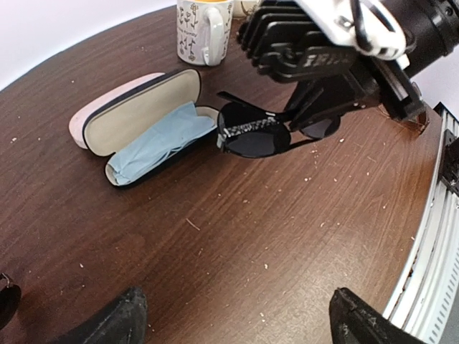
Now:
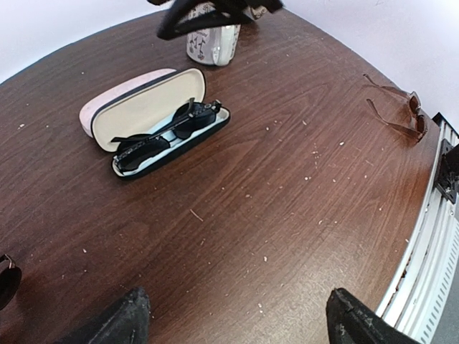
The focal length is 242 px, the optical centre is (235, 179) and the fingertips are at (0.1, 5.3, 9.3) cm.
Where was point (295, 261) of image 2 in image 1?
[297, 267]
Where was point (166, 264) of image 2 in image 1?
[163, 277]
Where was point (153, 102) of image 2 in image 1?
[146, 107]
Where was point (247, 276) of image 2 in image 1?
[247, 285]
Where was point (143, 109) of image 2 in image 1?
[135, 115]
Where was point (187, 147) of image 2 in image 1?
[181, 155]
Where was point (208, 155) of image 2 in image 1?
[202, 161]
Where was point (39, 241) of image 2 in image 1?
[36, 257]
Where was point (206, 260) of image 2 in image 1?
[204, 270]
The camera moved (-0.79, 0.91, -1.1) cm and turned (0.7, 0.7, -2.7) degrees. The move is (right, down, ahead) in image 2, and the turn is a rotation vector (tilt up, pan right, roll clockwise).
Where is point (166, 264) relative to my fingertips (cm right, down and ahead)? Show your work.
Same point in image 1: (163, 277)
Lens distortion: too large to triangulate
Depth by eye ≈ 22.8 cm
Right of the camera ≈ -7.0 cm
Down from the camera ≈ 8.7 cm
From the fingertips = (right, down, depth) − fingertips = (-7.0, 8.7, 22.8) − (0.1, 5.3, 9.3) = (-7.1, 3.4, 13.5) cm
Between the fingers? no
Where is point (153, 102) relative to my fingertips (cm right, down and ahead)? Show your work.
Same point in image 1: (146, 107)
Lens distortion: too large to triangulate
Depth by eye ≈ 26.9 cm
Right of the camera ≈ -9.8 cm
Down from the camera ≈ -9.2 cm
From the fingertips = (right, down, depth) − fingertips = (-9.8, -9.2, 26.9) − (0.1, 5.3, 9.3) = (-9.9, -14.5, 17.6) cm
Between the fingers? no
